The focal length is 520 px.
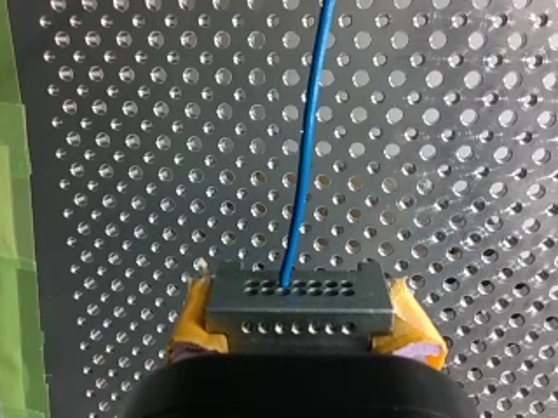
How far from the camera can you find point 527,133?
0.29 meters

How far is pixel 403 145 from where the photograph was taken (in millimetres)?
301

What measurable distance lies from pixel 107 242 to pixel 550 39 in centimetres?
29.2

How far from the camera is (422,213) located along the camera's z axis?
1.017 ft

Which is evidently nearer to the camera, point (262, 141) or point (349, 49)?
point (349, 49)

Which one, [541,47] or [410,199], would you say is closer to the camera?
[541,47]

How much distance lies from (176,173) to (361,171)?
0.12m

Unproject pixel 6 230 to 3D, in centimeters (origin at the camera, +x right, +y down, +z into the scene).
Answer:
(-18.9, 1.5, 37.0)

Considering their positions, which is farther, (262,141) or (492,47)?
(262,141)

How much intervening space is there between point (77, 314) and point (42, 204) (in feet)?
0.27

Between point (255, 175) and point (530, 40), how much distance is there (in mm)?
168

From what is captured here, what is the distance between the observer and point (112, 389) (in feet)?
1.28

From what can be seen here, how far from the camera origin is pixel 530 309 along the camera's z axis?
31.3cm

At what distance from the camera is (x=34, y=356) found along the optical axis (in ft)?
1.30

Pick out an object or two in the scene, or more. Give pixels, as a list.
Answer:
- grey connector (299, 305)

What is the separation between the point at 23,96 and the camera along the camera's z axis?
1.114 ft

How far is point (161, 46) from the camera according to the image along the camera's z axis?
1.030 feet

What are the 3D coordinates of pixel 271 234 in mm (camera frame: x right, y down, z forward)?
(-5, 16, 332)
